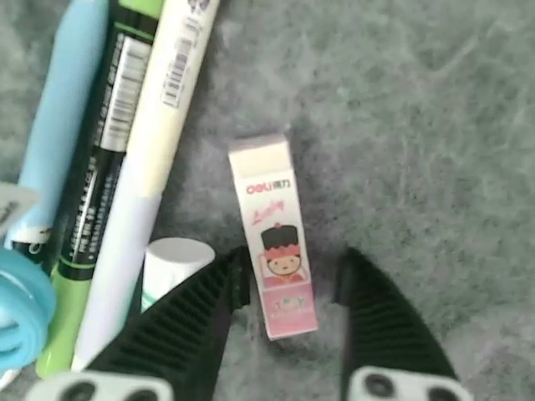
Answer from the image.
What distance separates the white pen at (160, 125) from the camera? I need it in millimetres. 97 mm
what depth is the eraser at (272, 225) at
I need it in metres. 0.106 m
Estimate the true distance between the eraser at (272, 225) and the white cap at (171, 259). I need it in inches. 1.2 in
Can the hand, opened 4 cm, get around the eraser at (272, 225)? Yes
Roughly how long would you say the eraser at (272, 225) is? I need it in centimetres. 6.2 cm
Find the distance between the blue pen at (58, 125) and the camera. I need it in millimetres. 99 mm
